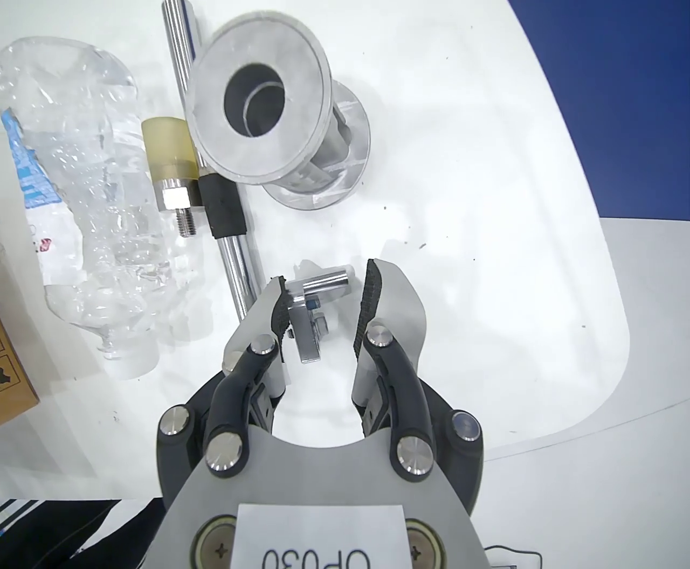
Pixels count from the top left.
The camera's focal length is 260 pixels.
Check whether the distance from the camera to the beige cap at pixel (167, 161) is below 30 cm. yes
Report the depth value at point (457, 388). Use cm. 14.0 cm
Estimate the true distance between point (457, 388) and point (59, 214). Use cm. 23.2 cm
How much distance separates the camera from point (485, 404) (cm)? 13.8 cm
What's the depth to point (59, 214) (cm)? 12.5 cm
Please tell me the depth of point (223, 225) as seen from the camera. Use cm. 13.4 cm
